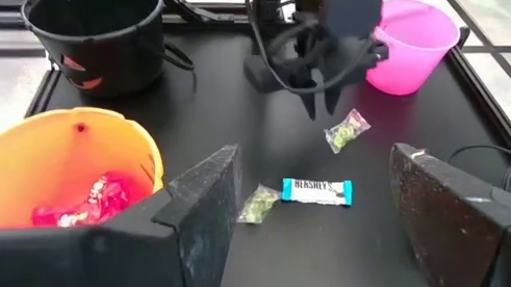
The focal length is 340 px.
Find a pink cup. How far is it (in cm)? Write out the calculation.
Position in the image: (416, 29)
Endpoints: (397, 95), (426, 4)
Span in the image = √((426 − 397)² + (95 − 4)²) = 96 px
Actual span ≈ 16.9 cm
Depth = focal length × actual span / span in the image = 340 × 16.9 / 96 = 59.9 cm
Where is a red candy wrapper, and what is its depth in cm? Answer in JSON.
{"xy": [107, 202], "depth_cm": 36.9}
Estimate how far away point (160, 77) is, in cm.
56.4
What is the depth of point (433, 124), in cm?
55.9
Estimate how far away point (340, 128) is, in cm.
53.1
